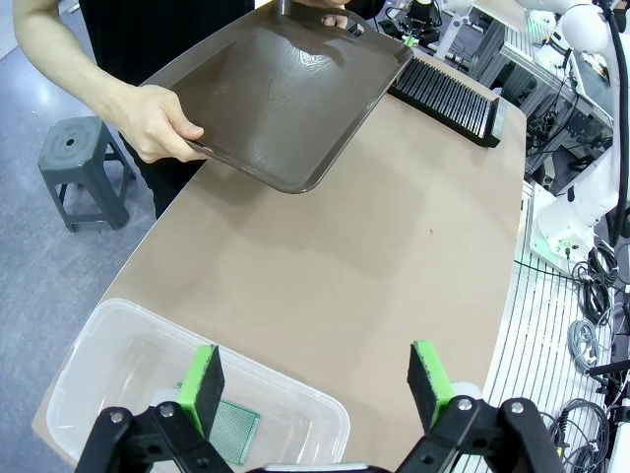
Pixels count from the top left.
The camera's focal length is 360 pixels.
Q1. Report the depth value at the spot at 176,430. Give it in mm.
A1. About 85 millimeters

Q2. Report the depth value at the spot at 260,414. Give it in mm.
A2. About 433 millimeters

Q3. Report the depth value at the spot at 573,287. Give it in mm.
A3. About 802 millimeters

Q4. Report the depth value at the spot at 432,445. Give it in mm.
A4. About 80 millimeters

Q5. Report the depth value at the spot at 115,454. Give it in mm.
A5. About 74 millimeters

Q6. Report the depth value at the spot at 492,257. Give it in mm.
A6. About 618 millimeters

